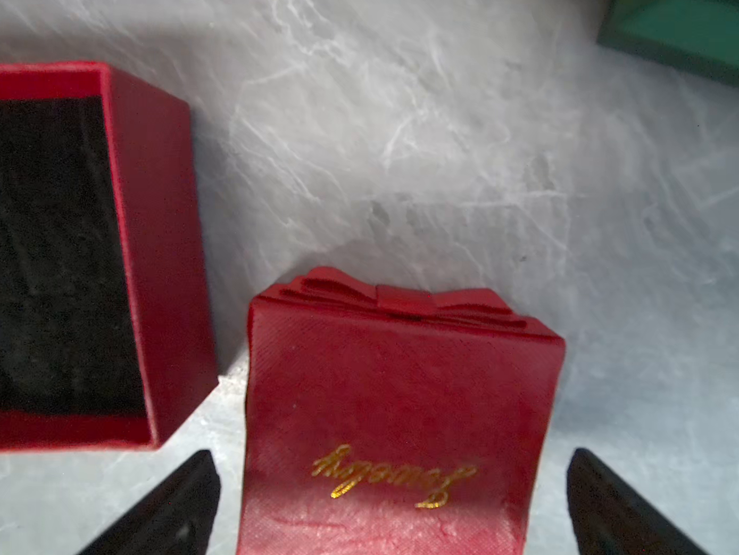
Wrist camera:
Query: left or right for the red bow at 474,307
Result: Right.
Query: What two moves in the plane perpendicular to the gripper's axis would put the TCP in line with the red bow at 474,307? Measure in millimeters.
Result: Right: 22 mm; up: 35 mm.
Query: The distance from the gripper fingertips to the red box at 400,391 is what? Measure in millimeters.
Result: Approx. 19 mm.
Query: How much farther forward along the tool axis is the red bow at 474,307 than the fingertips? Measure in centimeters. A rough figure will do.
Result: Approx. 2 cm.
